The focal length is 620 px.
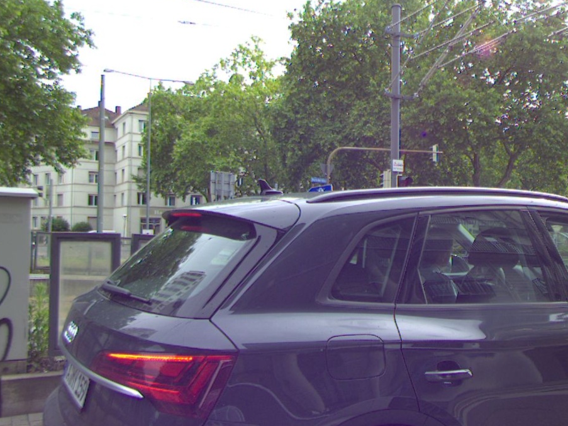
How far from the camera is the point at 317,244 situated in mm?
2272

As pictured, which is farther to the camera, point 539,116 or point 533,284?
point 539,116

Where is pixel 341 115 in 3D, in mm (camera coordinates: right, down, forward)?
(5006, -7913, 52312)

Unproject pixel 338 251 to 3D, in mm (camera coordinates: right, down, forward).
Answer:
(200, 134, 2235)

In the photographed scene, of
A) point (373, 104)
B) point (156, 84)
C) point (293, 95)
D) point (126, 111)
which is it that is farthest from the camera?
point (126, 111)

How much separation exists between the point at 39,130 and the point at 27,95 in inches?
253

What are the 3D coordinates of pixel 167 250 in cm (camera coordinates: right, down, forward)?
(-56, 17, 307)

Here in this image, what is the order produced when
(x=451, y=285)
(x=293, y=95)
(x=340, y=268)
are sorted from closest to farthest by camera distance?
(x=340, y=268) → (x=451, y=285) → (x=293, y=95)

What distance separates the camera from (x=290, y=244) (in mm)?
2227

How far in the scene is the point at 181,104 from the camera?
6542 cm

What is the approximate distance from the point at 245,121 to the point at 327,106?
72.0 ft

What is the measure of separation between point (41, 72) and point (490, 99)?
27.0 meters

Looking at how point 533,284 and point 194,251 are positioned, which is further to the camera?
point 194,251

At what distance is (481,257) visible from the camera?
2836mm

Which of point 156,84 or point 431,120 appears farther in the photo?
point 156,84

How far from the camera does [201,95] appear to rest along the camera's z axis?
64304 millimetres

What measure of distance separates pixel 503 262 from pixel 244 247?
1.25 meters

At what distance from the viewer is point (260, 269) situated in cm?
218

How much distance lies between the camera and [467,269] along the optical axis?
10.1 feet

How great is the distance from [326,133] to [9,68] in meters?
20.6

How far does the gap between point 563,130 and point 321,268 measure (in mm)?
37869

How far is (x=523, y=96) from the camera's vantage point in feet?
122

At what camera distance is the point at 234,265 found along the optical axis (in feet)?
7.32
